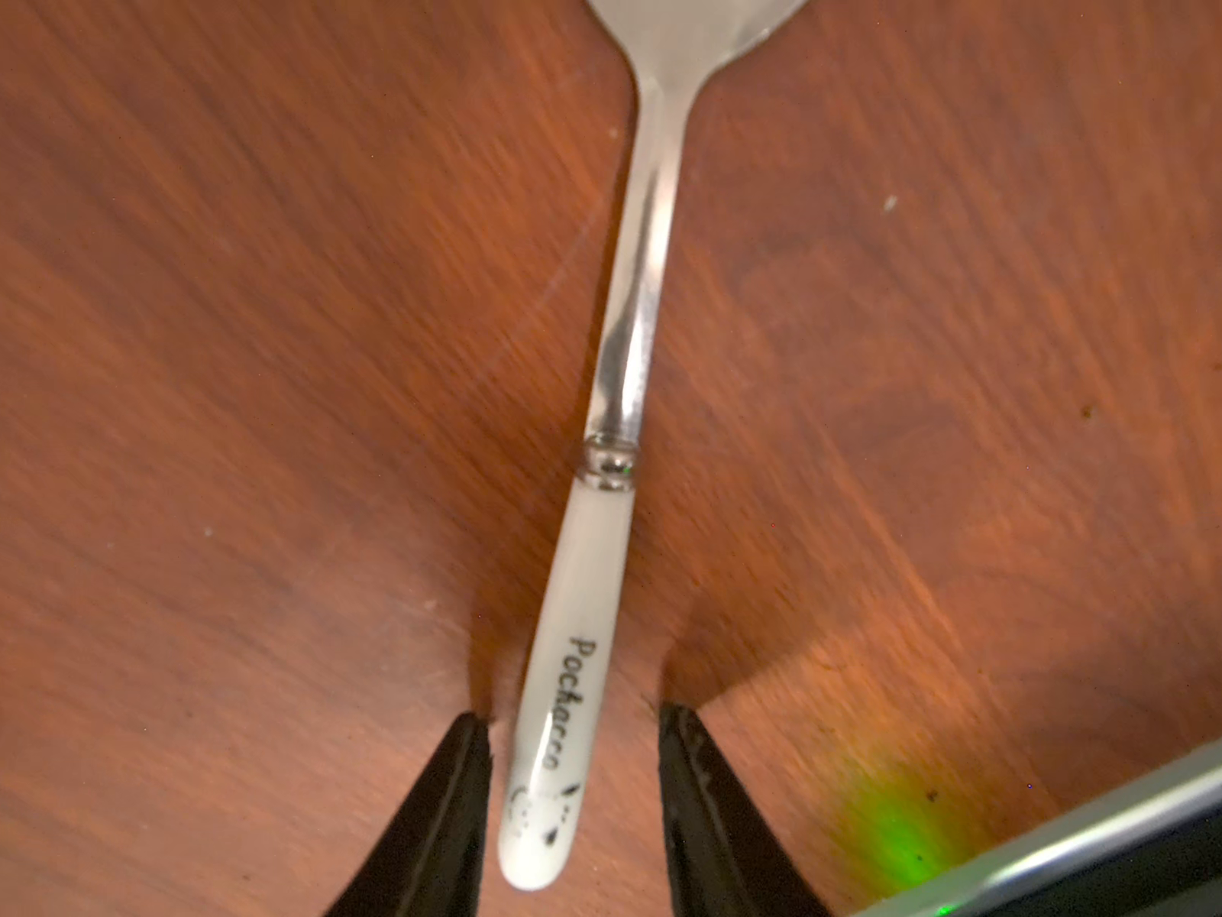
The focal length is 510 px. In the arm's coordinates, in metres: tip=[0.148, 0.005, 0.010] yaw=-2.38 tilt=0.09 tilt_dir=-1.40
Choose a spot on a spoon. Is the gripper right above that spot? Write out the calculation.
Spoon: pixel (570, 674)
Where the gripper would land: (583, 743)
Gap right in the picture: about -0.002 m
Gap up in the picture: about 0.023 m
Picture right, in the arm's axes = (cos(yaw), sin(yaw)) = (cos(-2.38), sin(-2.38)) = (-0.724, -0.690)
Picture up, in the arm's axes = (-sin(yaw), cos(yaw)) = (0.690, -0.724)
Move = gap right * picture right + gap up * picture up = -0.002 * (-0.724, -0.690) + 0.023 * (0.690, -0.724) = (0.017, -0.015) m
Target = tip + move = (0.148, 0.005) + (0.017, -0.015) = (0.165, -0.010) m
Distance to move = sqrt(0.017^2 + (-0.015)^2) = 0.023 m
Lined up (within 0.02 m)? 0.023 >= 0.02, so no
